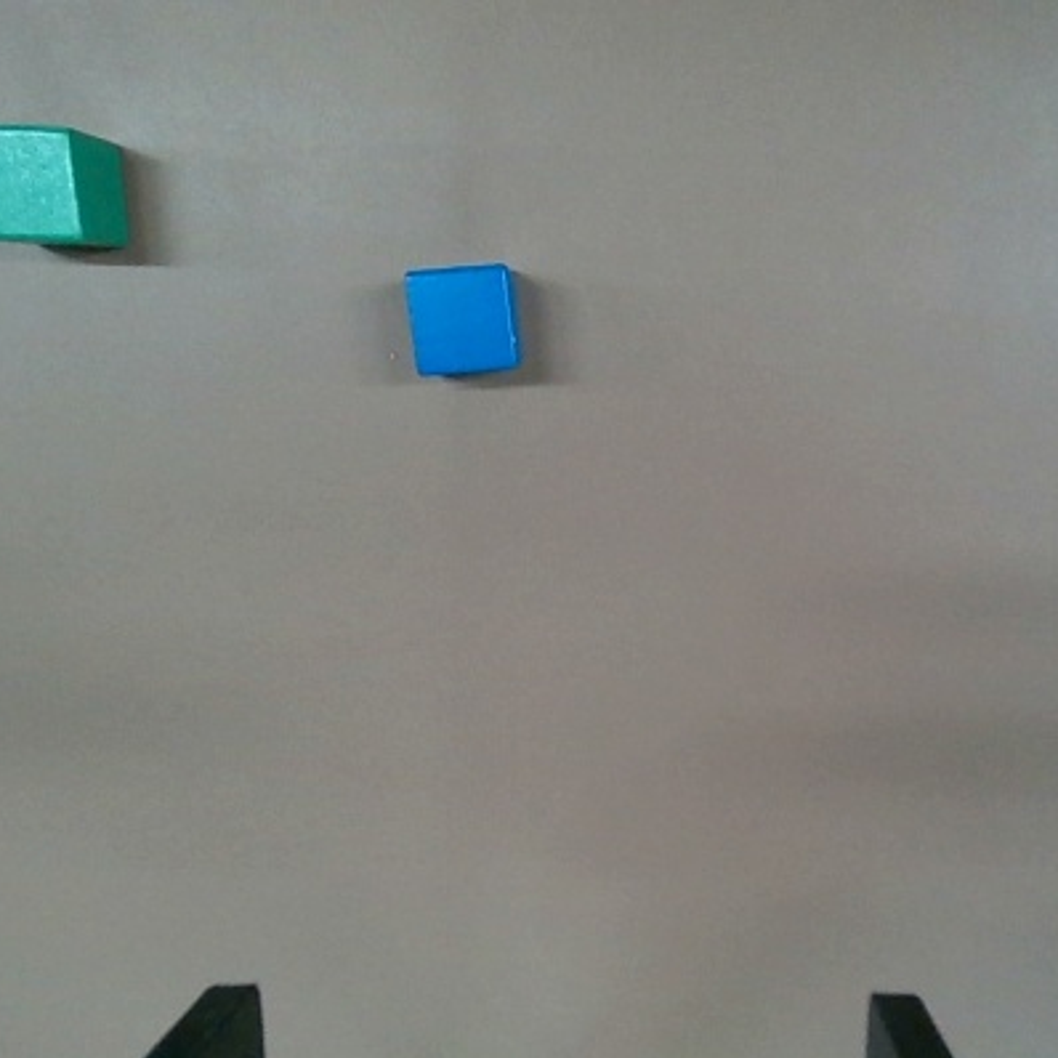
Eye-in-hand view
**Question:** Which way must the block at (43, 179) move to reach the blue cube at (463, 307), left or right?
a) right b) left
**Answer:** a) right

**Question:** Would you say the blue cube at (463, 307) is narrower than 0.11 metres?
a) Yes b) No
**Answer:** a) Yes

